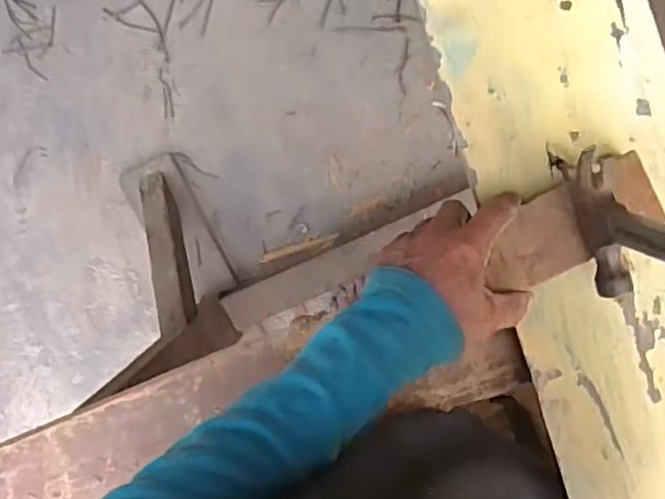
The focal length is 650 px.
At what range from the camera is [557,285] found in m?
0.506

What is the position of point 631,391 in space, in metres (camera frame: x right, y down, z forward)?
(0.235, 0.111, 0.497)

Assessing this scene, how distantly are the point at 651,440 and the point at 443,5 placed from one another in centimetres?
38.5

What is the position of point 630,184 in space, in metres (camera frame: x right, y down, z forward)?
(0.223, -0.048, 0.479)

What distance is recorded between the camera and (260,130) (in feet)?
4.149

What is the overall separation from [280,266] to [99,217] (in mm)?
355

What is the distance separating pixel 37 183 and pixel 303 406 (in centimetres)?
106.7

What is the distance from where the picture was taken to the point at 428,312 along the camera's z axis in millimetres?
417

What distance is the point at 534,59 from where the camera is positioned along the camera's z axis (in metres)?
0.523

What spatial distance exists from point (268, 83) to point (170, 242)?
360 mm

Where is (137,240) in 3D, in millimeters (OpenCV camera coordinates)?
(-368, -17, 1264)

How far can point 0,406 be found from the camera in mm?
1331

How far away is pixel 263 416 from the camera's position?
38.1 centimetres

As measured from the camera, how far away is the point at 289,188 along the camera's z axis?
1.271 meters

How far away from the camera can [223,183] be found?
127.0 centimetres

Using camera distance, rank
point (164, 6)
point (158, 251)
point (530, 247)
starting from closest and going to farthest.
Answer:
1. point (530, 247)
2. point (158, 251)
3. point (164, 6)

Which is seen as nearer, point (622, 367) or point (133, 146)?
point (622, 367)

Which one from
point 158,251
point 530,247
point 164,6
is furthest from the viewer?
point 164,6

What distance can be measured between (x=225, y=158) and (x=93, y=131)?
0.243 m

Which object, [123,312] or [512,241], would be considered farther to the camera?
[123,312]

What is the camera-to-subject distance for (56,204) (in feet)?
4.193

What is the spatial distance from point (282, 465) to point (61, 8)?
1.132 m

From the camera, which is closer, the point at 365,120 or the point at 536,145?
the point at 536,145
